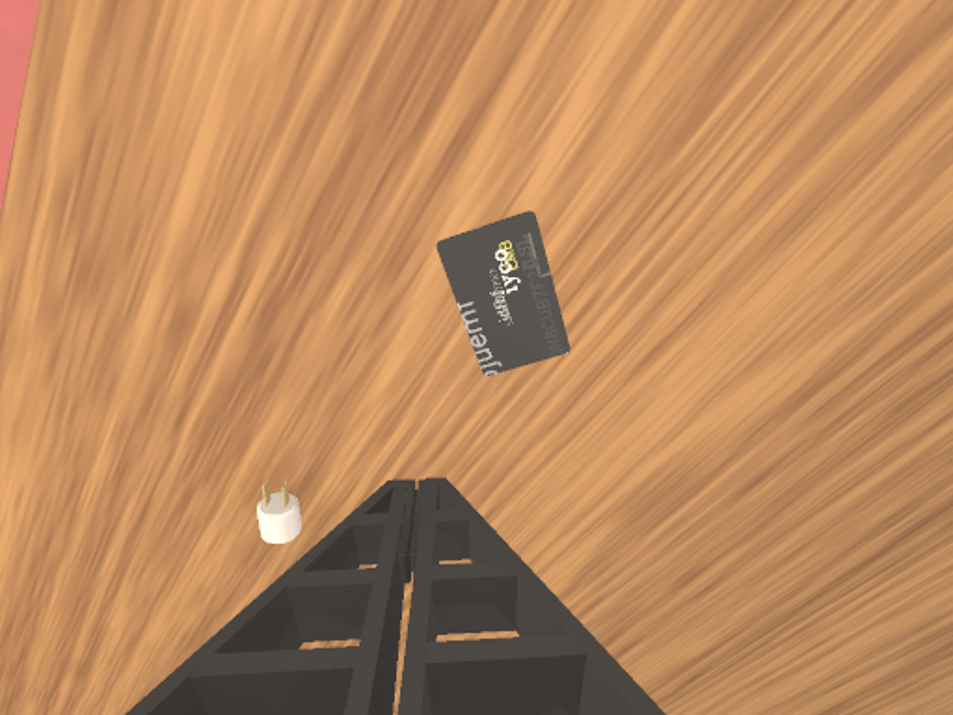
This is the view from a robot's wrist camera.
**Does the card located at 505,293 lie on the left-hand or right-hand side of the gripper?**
I'd say right.

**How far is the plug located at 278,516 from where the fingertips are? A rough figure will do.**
24 centimetres.

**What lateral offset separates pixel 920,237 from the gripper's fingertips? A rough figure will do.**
About 25 centimetres right, I think.

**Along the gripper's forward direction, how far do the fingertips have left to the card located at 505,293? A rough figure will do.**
16 centimetres or so.

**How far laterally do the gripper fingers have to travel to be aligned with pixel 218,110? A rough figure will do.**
Just about 10 centimetres left.

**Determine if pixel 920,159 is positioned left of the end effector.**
No.

